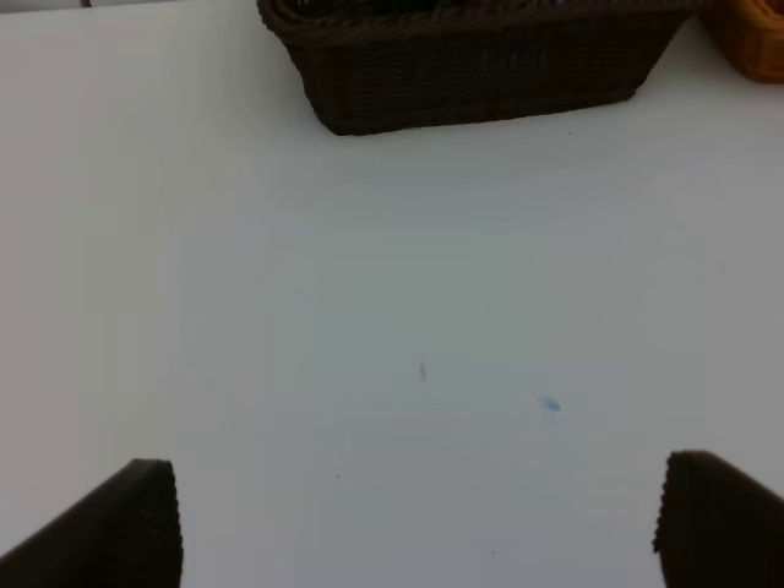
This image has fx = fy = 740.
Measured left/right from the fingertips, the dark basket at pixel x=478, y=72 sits 2.1 in to the right.
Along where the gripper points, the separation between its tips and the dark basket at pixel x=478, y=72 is 16.9 in.
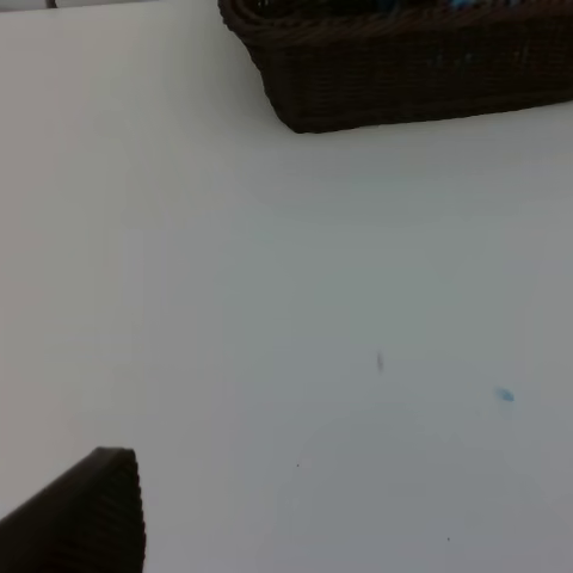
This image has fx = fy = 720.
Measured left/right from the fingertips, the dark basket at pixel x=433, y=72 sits 2.1 in to the right.
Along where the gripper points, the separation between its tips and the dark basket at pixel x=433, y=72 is 16.9 in.
